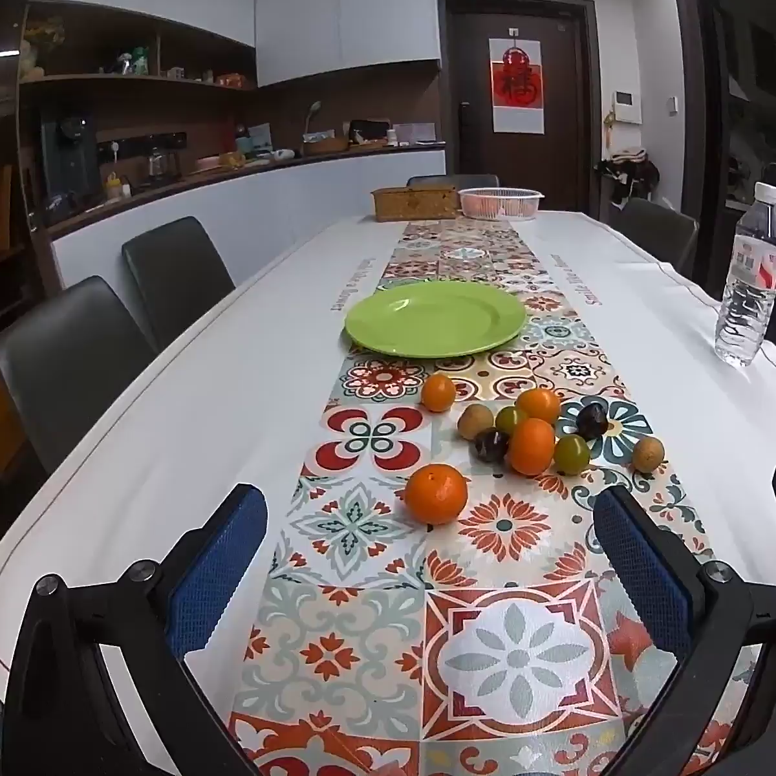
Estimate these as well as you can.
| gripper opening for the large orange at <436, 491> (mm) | 39 |
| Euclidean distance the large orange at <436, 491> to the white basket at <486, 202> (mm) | 1047 |
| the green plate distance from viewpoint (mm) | 501 |
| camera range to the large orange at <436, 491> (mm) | 232 |
